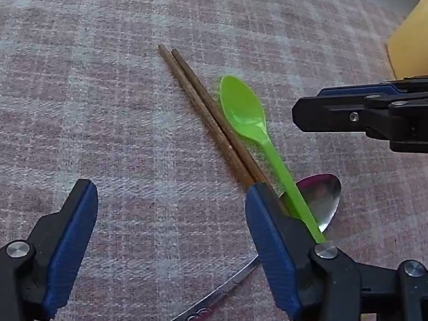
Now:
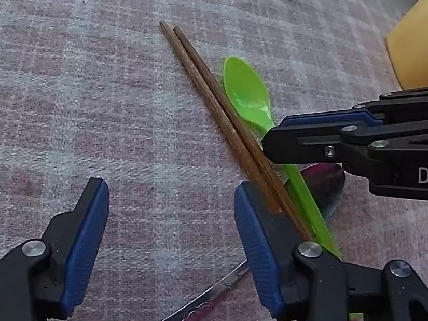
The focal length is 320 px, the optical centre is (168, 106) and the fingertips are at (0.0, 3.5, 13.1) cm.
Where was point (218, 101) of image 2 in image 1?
[215, 119]
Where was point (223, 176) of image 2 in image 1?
[221, 190]
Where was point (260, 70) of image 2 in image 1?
[256, 87]
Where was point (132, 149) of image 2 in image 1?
[133, 168]
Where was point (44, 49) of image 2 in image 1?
[50, 76]
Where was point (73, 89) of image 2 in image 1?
[79, 113]
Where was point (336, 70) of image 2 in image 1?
[335, 81]
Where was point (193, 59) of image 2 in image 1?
[191, 79]
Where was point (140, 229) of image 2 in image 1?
[142, 241]
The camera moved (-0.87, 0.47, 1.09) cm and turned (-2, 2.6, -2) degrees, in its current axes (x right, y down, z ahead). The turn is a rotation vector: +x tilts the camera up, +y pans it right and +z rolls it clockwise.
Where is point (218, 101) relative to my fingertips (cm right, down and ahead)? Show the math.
Same point in image 1: (215, 119)
Lens distortion: small
With the camera's turn undone = (215, 119) rotated by (2, -2.6, 2) degrees = (200, 109)
Shift in x = 200 − 218 = -18 px
Pixels from centre = 200 − 168 = 32 px
Depth = (focal length × move right − pixels from centre × move ahead) / shift = (320 × (-0.87) − 32 × 1.09) / (-18) = (-278.4 − 34.88) / (-18) = -313.28 / (-18) = 17.4 cm
Right of the camera = (x − centre x) × depth / focal length = (218 − 168) × 17.4 / 320 = 2.7 cm
Down from the camera = (y − centre y) × depth / focal length = (101 − 106) × 17.4 / 320 = -0.3 cm
Offset = (right, down, depth) − fingertips = (2.7, -0.3, 17.4) − (0.0, 3.5, 13.1) = (2.7, -3.8, 4.3) cm
Between the fingers? no
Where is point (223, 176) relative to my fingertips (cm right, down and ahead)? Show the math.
Same point in image 1: (221, 190)
Lens distortion: small
With the camera's turn undone = (221, 190) rotated by (2, -2.6, 2) degrees = (203, 179)
Shift in x = 203 − 223 = -20 px
Pixels from centre = 203 − 168 = 35 px
Depth = (focal length × move right − pixels from centre × move ahead) / shift = (320 × (-0.87) − 35 × 1.09) / (-20) = (-278.4 − 38.15) / (-20) = -316.55 / (-20) = 15.8 cm
Right of the camera = (x − centre x) × depth / focal length = (223 − 168) × 15.8 / 320 = 2.7 cm
Down from the camera = (y − centre y) × depth / focal length = (176 − 106) × 15.8 / 320 = 3.5 cm
Offset = (right, down, depth) − fingertips = (2.7, 3.5, 15.8) − (0.0, 3.5, 13.1) = (2.7, 0.0, 2.7) cm
Between the fingers? no
